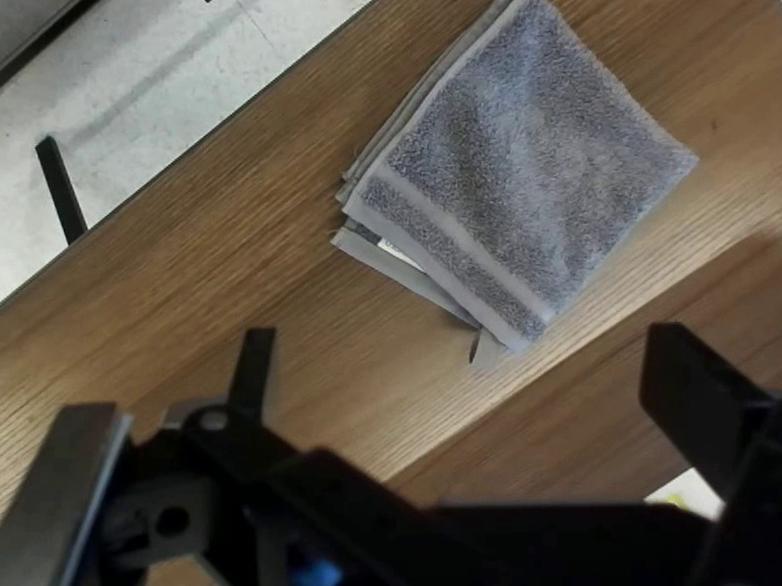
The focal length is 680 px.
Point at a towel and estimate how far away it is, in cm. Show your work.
Position in the image: (525, 153)
Endpoints: (407, 287), (606, 68)
Apparent span = √((606 - 407)² + (287 - 68)²) = 296 px
Actual span ≈ 18.4 cm
Depth = focal length · actual span / apparent span = 680 · 18.4 / 296 = 42.3 cm
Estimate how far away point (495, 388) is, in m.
0.510
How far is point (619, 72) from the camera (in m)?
0.429
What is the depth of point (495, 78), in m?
0.405
